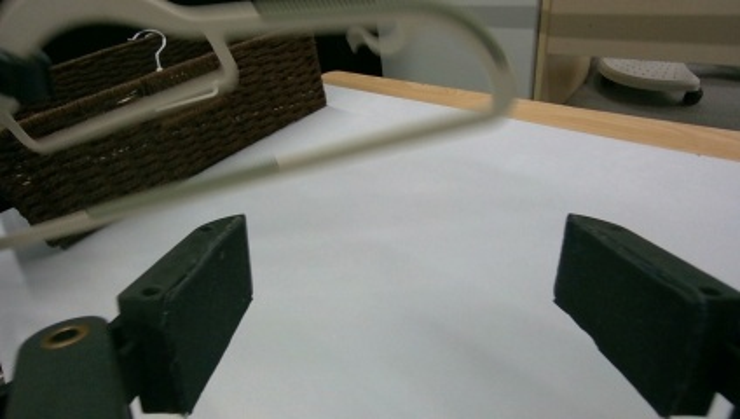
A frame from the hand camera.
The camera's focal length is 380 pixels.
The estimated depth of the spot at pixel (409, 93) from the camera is 59 centimetres.
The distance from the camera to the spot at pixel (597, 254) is 8 centimetres.
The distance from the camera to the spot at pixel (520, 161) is 37 centimetres.
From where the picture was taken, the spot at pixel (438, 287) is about 27 centimetres away.
